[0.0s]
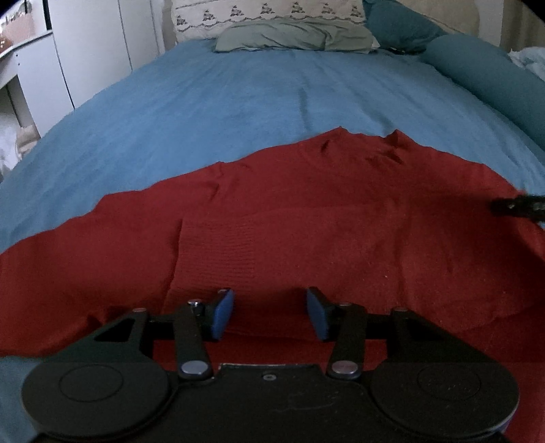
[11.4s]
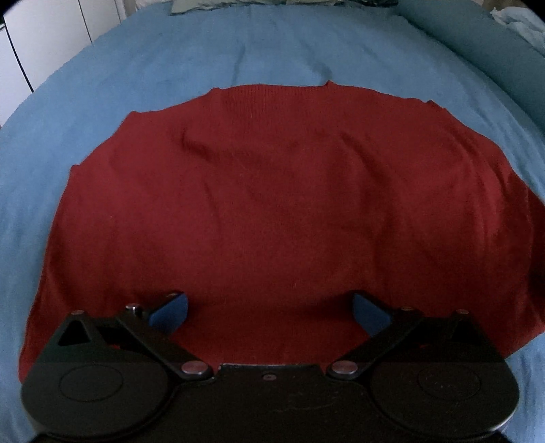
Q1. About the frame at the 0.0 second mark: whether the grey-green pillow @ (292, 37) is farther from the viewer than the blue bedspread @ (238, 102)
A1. yep

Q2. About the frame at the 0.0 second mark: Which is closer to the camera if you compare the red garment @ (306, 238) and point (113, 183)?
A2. red garment @ (306, 238)

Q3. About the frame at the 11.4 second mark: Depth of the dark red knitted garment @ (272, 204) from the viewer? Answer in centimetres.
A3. 16.6

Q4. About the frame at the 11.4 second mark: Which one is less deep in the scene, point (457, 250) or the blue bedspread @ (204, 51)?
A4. point (457, 250)

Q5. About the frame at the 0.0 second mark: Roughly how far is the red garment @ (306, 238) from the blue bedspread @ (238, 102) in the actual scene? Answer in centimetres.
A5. 30.9

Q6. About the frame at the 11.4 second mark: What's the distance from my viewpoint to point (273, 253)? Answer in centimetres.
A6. 14.8

